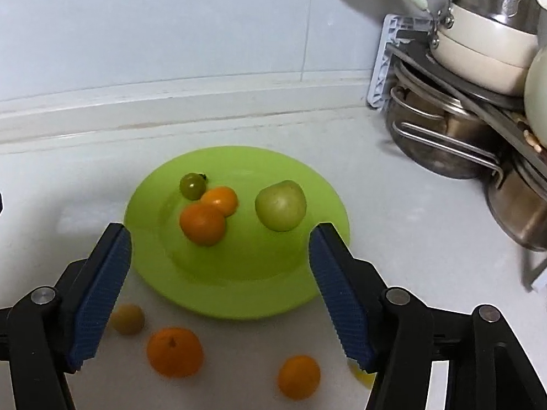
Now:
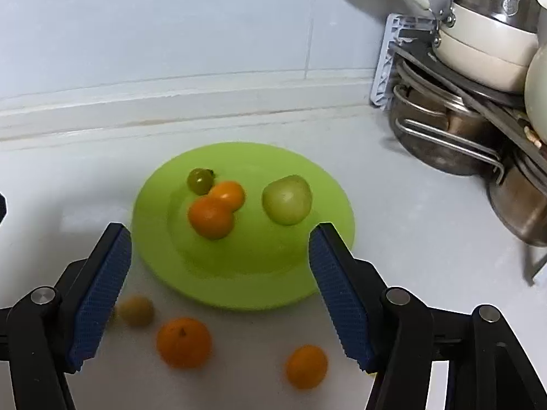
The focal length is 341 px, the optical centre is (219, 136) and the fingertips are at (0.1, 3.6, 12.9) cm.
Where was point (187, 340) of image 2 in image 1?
[177, 350]
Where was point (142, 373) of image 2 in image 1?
[133, 382]
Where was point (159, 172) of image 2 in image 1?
[152, 176]
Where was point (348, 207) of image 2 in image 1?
[343, 212]
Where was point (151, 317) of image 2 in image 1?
[141, 325]
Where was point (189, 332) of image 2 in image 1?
[178, 342]
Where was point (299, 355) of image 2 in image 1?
[291, 365]
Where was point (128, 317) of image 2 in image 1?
[118, 325]
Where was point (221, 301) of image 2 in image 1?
[212, 309]
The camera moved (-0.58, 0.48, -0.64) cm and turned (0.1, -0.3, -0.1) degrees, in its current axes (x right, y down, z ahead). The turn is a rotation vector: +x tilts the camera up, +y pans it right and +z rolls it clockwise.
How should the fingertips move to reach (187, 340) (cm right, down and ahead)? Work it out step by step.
Match in image 1: (177, 350)
Lens distortion: too large to triangulate
Depth ≈ 20.7 cm
Right of the camera ≈ -2.3 cm
Down from the camera ≈ 14.3 cm
From the fingertips = (right, down, depth) − fingertips = (-2.3, 14.3, 20.7) − (0.1, 3.6, 12.9) = (-2.4, 10.7, 7.8) cm
Between the fingers? no
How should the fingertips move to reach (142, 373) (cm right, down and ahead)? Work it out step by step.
Match in image 1: (133, 382)
Lens distortion: too large to triangulate
Depth ≈ 21.0 cm
Right of the camera ≈ -6.0 cm
Down from the camera ≈ 18.2 cm
From the fingertips = (right, down, depth) − fingertips = (-6.0, 18.2, 21.0) − (0.1, 3.6, 12.9) = (-6.1, 14.6, 8.1) cm
Between the fingers? no
